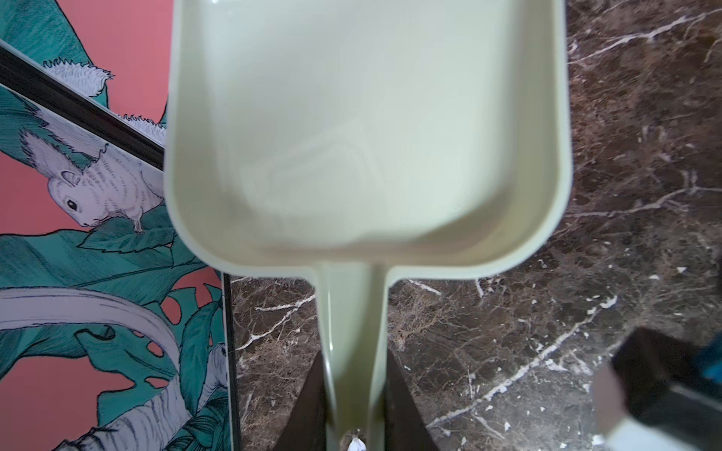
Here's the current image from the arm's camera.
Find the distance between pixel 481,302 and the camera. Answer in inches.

Approximately 14.1 inches.

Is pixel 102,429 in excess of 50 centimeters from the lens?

No.

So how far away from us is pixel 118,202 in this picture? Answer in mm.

Approximately 430 millimeters.

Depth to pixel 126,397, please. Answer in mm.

Approximately 339 millimeters.

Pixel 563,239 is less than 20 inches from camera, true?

Yes.

